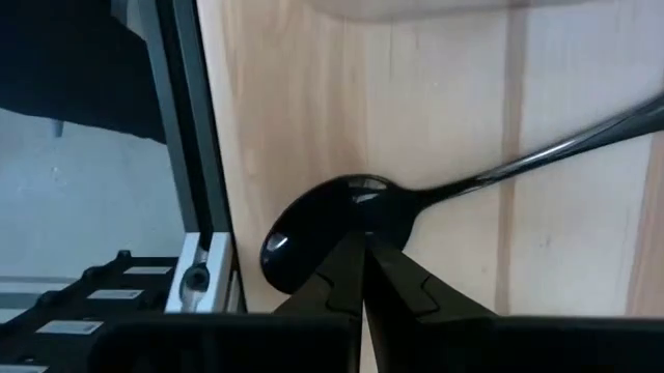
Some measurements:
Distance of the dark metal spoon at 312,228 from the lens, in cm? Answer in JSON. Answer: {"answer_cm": 12.4}
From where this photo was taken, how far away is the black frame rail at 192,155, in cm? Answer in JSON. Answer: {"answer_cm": 12.6}
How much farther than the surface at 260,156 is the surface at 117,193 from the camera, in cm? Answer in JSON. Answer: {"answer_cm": 79.5}
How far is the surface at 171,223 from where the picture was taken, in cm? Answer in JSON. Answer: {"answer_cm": 91.9}
